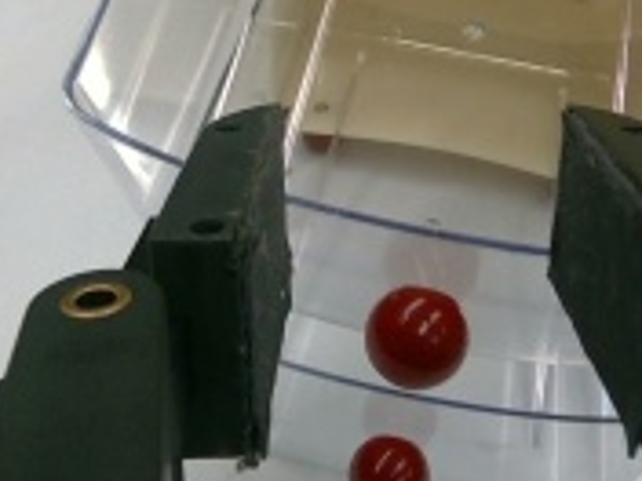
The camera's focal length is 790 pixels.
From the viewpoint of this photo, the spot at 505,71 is 30.4 centimeters away.
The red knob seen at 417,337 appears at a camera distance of 13.8 centimeters.
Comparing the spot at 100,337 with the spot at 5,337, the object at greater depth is the spot at 5,337.
